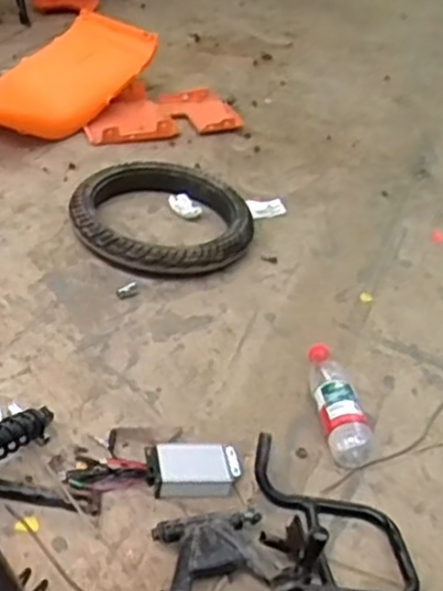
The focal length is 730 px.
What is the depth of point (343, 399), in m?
1.090
